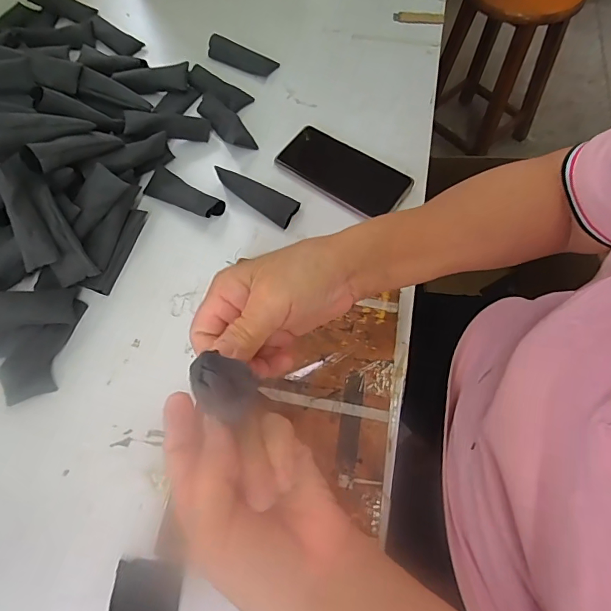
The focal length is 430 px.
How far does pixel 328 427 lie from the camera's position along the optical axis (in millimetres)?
410

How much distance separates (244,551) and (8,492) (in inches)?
12.88

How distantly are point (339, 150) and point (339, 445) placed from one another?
0.338 metres

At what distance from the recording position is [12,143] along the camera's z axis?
0.406 metres

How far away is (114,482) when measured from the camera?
1.363 feet

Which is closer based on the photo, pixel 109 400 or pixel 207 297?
pixel 207 297

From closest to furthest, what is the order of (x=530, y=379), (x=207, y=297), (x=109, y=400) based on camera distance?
(x=207, y=297) < (x=530, y=379) < (x=109, y=400)

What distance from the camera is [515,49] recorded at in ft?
3.474

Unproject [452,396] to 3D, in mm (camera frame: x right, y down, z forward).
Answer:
(149, 87, 455)

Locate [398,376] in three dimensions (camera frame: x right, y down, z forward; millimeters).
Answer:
(90, 64, 432)

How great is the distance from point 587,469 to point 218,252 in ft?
1.218

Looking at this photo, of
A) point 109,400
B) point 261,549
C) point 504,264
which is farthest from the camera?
point 109,400

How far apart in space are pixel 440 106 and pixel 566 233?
1.327m

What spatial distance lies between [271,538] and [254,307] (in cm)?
10.9

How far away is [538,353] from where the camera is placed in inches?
11.97

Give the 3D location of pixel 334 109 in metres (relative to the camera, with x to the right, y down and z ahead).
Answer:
(0.039, -0.266, 0.546)

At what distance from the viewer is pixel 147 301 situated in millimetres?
475

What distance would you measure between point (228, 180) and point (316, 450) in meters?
0.309

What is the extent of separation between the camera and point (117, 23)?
652mm

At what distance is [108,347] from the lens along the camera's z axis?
45.7cm

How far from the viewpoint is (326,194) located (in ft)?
1.650
